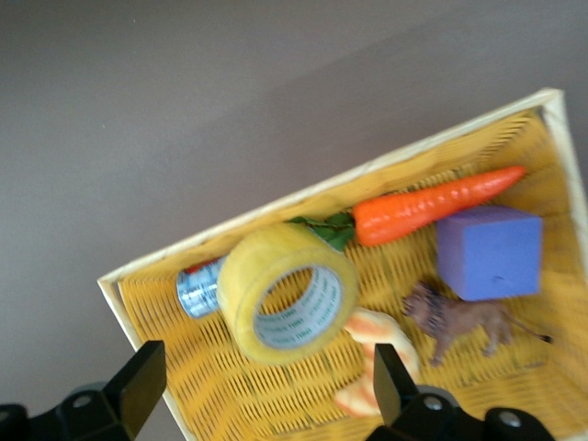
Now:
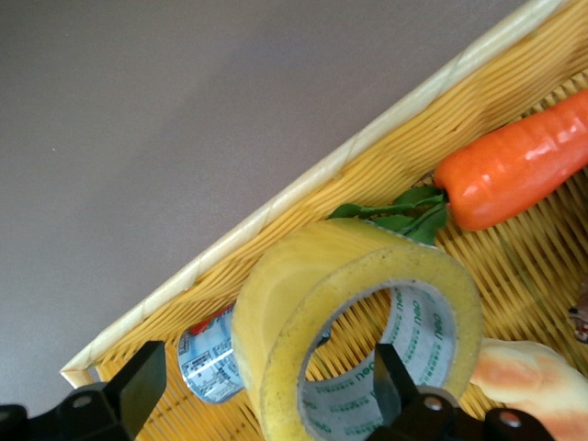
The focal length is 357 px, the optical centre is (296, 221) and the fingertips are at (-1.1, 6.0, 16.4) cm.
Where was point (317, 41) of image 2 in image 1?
[304, 111]
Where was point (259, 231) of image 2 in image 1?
[248, 223]
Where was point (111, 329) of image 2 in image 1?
[140, 260]
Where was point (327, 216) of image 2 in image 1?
[288, 220]
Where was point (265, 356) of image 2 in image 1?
[242, 291]
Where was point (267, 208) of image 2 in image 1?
[256, 211]
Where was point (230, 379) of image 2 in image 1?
[208, 304]
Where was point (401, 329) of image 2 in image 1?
[314, 292]
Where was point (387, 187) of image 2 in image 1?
[325, 211]
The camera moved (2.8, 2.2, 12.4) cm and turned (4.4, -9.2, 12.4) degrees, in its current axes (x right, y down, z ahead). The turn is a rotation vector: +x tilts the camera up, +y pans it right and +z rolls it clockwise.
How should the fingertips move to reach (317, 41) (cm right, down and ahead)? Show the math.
Match in image 1: (304, 111)
Lens distortion: small
Without the rotation = (304, 111) rotated by (-4.4, 9.2, -12.4) degrees = (340, 134)
Disparity in y = 134 - 41 = 93 px
Pixels from centre = 134 - 221 = -87 px
Depth = (focal length * move down - pixels from centre * move ahead) / disparity = (357 * 2.2 - (-87) * 12.4) / 93 = (785.4 - (-1078.8)) / 93 = 1864.2 / 93 = 20.0 cm
Right of the camera = (x - centre x) * depth / focal length = (317 - 296) * 20.0 / 357 = 1.2 cm
Down from the camera = (y - centre y) * depth / focal length = (41 - 221) * 20.0 / 357 = -10.1 cm
From the fingertips = (right, down, depth) - fingertips = (1.2, -10.1, 20.0) - (-1.1, 6.0, 16.4) = (2.3, -16.1, 3.6) cm
Would the fingertips close on that exact spot? no
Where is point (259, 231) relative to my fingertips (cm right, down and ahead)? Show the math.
Match in image 1: (248, 223)
Lens distortion: small
Without the rotation = (248, 223) rotated by (-4.4, 9.2, -12.4) degrees = (310, 254)
Disparity in x = 310 - 259 = 51 px
Pixels from centre = 310 - 296 = 14 px
Depth = (focal length * move right - pixels from centre * move ahead) / disparity = (357 * 2.8 - 14 * 12.4) / 51 = (999.6 - 173.6) / 51 = 826 / 51 = 16.2 cm
Right of the camera = (x - centre x) * depth / focal length = (259 - 296) * 16.2 / 357 = -1.7 cm
Down from the camera = (y - centre y) * depth / focal length = (231 - 221) * 16.2 / 357 = 0.5 cm
From the fingertips = (right, down, depth) - fingertips = (-1.7, 0.5, 16.2) - (-1.1, 6.0, 16.4) = (-0.6, -5.5, -0.2) cm
Would the fingertips close on that exact spot? no
